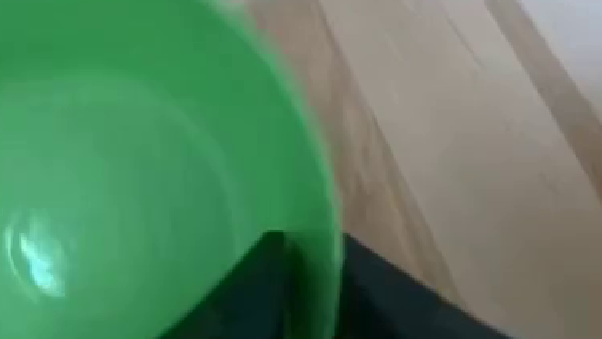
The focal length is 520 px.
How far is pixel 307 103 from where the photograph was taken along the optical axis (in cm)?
15.1

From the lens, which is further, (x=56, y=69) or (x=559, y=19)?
(x=559, y=19)

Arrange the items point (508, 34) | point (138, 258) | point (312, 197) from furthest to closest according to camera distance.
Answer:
point (508, 34) → point (138, 258) → point (312, 197)

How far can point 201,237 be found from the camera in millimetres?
133

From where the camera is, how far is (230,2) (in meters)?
0.16

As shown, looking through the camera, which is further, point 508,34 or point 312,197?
point 508,34

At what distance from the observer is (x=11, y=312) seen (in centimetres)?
12.7

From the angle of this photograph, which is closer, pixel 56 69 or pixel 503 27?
pixel 56 69

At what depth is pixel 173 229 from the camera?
0.436 ft

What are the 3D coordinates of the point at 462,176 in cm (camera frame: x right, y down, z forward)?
(4.4, 0.2, 14.6)

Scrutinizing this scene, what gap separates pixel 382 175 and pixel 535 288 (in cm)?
4.9

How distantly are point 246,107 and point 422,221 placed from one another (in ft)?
0.19

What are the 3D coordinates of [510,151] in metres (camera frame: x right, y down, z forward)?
(0.058, -0.005, 0.148)

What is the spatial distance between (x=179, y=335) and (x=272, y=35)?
0.11m

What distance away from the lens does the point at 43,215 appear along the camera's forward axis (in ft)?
0.43

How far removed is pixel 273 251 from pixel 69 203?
0.07 m

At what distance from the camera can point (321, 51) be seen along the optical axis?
0.509 feet

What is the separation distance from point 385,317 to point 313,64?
0.323 ft

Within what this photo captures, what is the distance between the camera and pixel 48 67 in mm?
132

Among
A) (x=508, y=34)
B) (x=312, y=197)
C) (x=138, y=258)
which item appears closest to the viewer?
(x=312, y=197)

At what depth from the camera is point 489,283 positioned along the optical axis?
0.455 feet

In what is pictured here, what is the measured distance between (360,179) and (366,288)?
6.8 centimetres

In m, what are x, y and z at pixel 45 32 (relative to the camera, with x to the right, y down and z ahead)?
(-0.066, -0.035, 0.127)
